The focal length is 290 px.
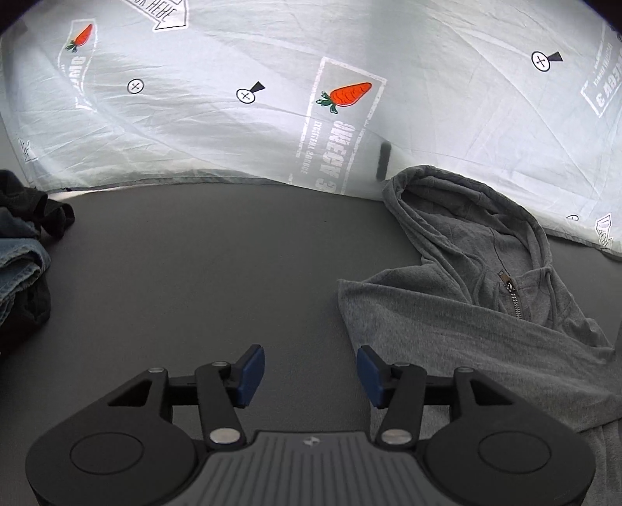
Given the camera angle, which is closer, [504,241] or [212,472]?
[212,472]

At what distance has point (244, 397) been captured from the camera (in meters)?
0.096

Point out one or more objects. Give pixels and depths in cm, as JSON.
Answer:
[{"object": "white sheet", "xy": [427, 128], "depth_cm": 32.2}, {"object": "dark table", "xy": [194, 272], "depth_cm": 30.4}]

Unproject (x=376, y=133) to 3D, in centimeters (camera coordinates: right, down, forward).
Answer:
(9.0, -20.3, 35.1)

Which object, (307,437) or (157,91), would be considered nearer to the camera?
(307,437)

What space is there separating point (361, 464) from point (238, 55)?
0.417 meters

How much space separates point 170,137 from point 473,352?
50.2cm

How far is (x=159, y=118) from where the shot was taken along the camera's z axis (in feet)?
1.192

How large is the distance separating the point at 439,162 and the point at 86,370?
50.7 cm

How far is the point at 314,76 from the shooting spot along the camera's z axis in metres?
0.295

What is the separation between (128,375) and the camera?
215mm

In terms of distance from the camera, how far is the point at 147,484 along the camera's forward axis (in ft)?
0.132

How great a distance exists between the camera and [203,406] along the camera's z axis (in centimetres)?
7.4

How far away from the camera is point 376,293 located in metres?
0.265

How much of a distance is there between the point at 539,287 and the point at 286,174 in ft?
1.258

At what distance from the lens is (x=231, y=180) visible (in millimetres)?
434

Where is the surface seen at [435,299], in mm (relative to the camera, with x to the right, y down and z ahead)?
(118, 16, 255)
